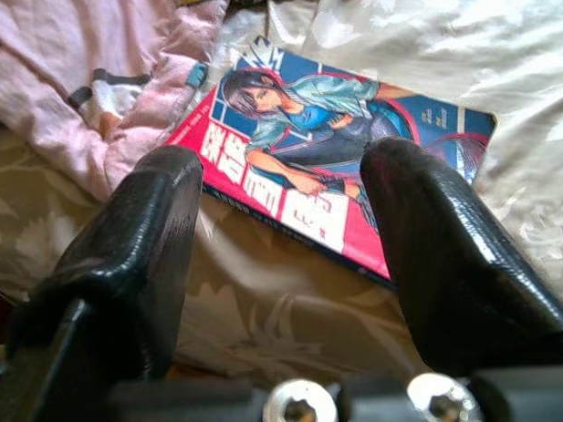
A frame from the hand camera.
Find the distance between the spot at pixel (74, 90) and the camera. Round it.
About 29cm.

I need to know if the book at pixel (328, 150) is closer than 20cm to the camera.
No

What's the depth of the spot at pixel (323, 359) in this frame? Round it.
The spot at pixel (323, 359) sits about 28cm away.

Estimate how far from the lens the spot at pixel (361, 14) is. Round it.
The camera is 36cm from the spot at pixel (361, 14).

